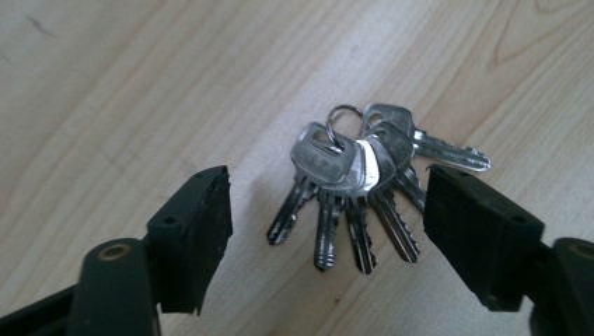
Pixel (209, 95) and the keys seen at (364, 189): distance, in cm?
7.7 cm
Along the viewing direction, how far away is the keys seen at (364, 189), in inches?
4.8 in
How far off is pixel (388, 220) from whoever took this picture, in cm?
12.1 cm
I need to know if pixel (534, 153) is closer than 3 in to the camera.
No
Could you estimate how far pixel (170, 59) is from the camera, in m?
0.134 m
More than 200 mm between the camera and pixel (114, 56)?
No
